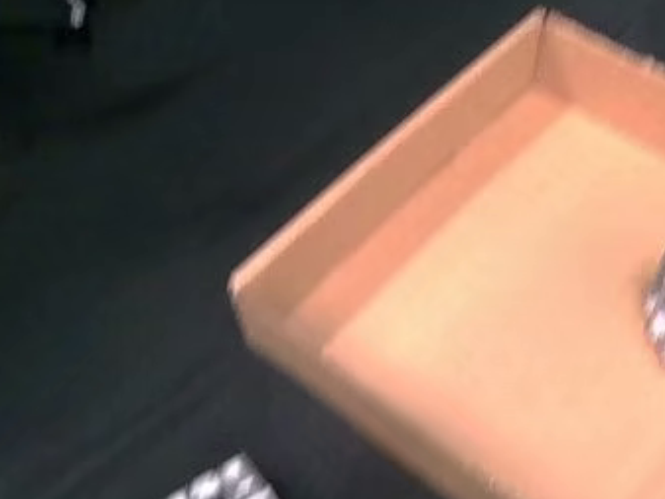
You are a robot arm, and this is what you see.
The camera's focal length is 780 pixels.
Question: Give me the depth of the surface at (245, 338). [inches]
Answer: 12.4 in.

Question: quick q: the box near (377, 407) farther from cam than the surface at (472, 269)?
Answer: No.

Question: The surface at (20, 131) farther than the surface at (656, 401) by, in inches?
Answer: 4.2 in.

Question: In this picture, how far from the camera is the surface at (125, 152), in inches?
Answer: 15.1 in.

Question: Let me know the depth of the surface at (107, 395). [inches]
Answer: 12.0 in.

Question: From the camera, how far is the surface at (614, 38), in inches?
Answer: 16.4 in.

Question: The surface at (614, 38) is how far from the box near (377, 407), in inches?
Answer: 10.5 in.

